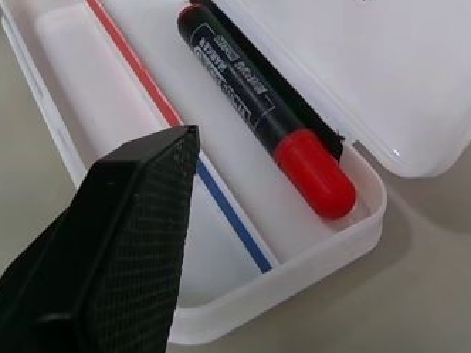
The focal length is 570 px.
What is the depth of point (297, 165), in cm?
17.4
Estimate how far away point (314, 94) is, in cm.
19.3
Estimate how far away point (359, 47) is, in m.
0.187
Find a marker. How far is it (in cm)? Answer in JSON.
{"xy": [297, 149], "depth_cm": 17.6}
